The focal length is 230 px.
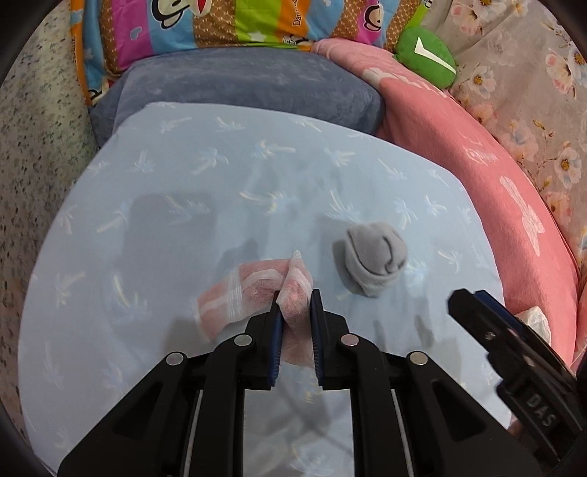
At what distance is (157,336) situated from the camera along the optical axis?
142 mm

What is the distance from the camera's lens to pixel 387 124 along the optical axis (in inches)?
23.40

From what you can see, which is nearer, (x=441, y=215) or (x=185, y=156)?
(x=185, y=156)

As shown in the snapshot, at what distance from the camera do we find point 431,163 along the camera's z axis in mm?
376

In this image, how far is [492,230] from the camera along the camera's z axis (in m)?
0.366

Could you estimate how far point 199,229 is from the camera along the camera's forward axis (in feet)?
0.644

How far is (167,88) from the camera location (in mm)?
315

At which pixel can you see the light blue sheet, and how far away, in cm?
(256, 176), 24.4 cm

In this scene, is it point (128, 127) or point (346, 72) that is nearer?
point (128, 127)

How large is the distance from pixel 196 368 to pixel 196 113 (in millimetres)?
357

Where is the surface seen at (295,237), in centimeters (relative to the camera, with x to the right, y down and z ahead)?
(-0.3, -0.2, 21.5)

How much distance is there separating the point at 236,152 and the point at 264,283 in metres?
0.197

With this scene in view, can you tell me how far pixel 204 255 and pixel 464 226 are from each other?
14.88 inches

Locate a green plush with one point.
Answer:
[425, 55]

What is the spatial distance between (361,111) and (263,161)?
46.7 cm

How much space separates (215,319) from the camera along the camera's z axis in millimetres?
120

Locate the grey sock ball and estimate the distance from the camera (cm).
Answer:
[371,257], 16.5 cm

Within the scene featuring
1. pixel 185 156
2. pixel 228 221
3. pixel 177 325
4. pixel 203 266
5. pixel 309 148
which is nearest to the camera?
pixel 177 325

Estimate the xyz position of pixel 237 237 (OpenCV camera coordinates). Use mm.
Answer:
(-55, -2, 201)

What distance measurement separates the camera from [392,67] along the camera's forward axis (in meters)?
0.617

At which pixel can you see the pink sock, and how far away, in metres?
[253,297], 0.125 metres

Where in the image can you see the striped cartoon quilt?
(228, 22)
